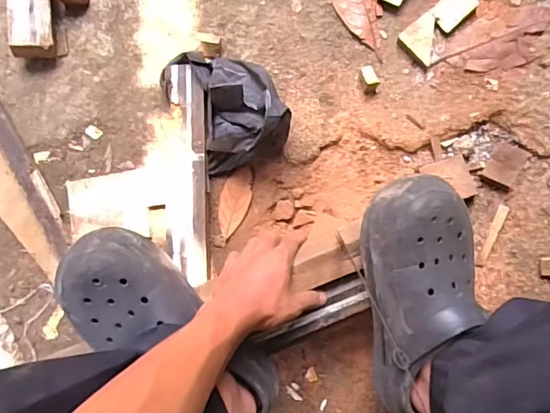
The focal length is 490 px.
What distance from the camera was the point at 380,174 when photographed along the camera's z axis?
0.701 m

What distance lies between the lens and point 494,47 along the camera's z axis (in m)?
0.674

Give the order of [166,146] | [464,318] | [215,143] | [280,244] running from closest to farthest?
[464,318], [280,244], [215,143], [166,146]

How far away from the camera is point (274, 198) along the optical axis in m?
0.714

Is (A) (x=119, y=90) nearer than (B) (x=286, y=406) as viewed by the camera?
No

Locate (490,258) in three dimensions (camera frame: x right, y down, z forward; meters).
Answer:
(0.290, 0.070, 0.657)

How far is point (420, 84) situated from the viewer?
2.264 feet

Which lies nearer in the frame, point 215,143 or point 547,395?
point 547,395

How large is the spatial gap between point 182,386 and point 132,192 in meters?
0.430

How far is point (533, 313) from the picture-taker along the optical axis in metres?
0.471

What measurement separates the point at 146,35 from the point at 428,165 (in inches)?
18.31

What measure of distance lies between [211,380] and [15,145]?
53.5 cm

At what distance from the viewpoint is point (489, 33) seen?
0.676 m

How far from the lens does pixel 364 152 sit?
702 mm

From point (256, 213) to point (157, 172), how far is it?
156 millimetres

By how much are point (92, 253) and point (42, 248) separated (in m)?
0.324

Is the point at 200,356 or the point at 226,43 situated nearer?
the point at 200,356

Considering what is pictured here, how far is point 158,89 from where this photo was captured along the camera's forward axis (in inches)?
29.04

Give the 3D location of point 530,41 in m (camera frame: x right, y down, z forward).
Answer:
(0.354, -0.228, 0.675)

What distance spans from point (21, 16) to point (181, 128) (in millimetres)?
296

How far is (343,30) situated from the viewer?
0.712m

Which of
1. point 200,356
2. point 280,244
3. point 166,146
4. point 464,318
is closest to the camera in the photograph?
point 200,356

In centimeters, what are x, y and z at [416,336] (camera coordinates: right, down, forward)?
(13.8, 12.6, 47.7)
